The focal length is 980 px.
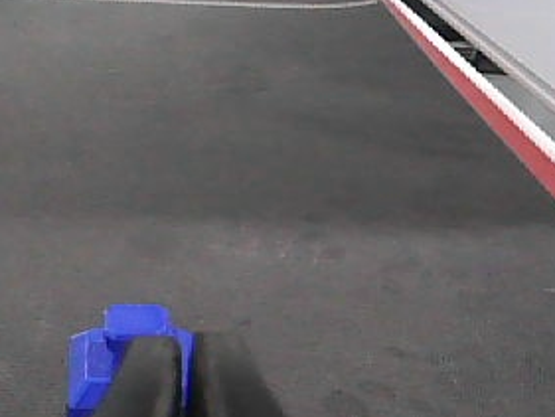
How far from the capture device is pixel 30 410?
0.431m

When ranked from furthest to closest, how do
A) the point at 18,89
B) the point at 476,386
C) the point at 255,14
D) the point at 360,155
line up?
1. the point at 255,14
2. the point at 18,89
3. the point at 360,155
4. the point at 476,386

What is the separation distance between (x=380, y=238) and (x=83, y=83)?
0.393 m

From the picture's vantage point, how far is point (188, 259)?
584 millimetres

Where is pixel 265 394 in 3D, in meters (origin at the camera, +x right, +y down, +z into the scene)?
(-0.001, 0.021, 0.114)

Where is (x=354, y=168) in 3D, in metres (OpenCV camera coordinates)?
(0.059, -0.030, 0.751)

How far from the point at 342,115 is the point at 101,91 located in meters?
0.221

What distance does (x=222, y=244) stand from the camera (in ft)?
1.997

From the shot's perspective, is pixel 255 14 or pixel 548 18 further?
pixel 255 14

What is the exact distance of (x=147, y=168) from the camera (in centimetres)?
71.9

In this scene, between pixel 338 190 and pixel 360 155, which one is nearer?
pixel 338 190

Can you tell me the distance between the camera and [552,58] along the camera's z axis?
0.880 m

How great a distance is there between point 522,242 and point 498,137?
0.705 feet

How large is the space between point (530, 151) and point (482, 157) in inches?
1.90

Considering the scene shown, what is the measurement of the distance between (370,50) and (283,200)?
467 millimetres

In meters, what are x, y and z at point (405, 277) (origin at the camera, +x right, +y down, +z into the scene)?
(0.075, 0.040, 0.586)

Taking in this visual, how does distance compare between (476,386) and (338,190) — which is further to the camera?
(338,190)

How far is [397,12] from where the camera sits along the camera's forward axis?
130.7 centimetres

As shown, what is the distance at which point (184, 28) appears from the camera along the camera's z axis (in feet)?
3.790

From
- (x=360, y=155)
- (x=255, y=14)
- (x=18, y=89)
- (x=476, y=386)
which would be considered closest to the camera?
(x=476, y=386)

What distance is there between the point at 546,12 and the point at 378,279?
42.6cm

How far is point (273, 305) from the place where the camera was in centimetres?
54.2

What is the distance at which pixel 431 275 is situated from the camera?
0.591 metres
